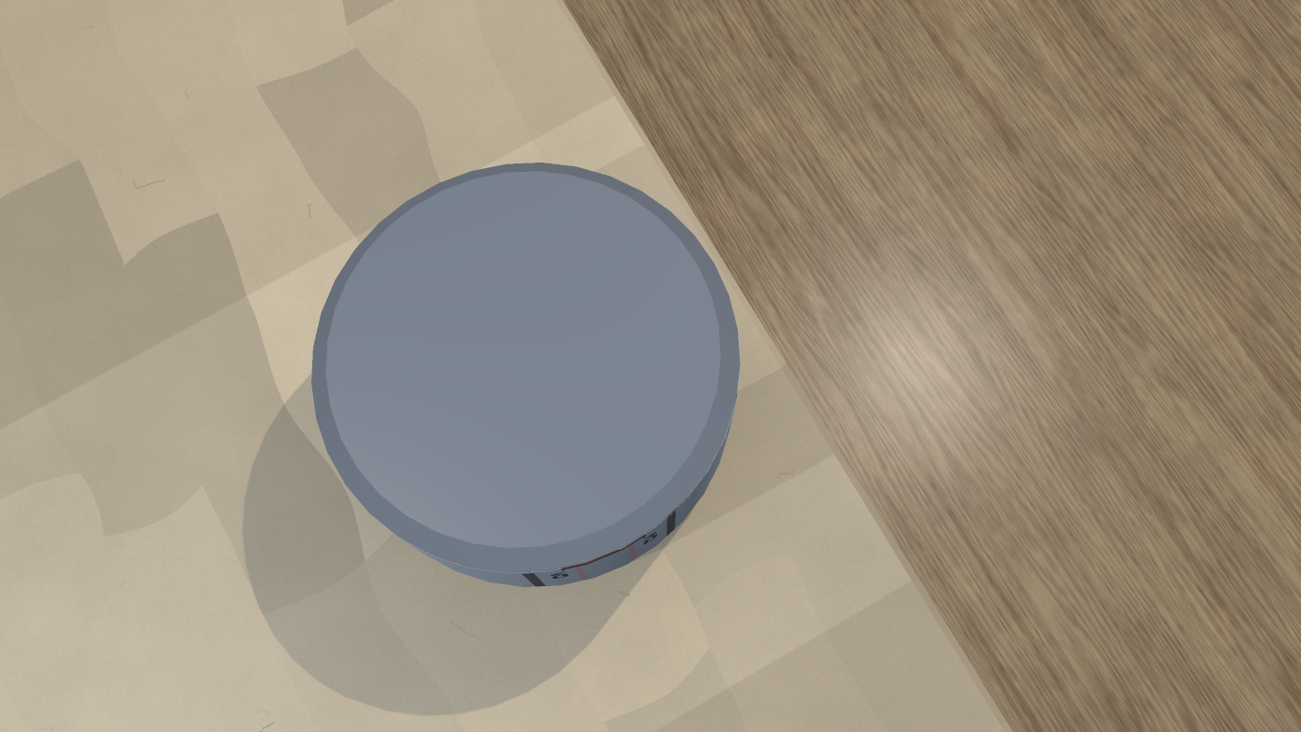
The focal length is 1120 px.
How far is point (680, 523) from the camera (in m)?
0.238
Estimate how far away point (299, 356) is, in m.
0.256
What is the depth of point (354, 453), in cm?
21.3
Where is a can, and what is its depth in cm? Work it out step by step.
Pixel: (528, 373)
Endpoints: (338, 276), (717, 465)
Size in the image = √((717 − 338)² + (465 − 276)²) = 424 px
Actual size ≈ 8.4 cm
Depth = focal length × actual size ÷ size in the image = 1120 × 8.4 ÷ 424 = 22.2 cm
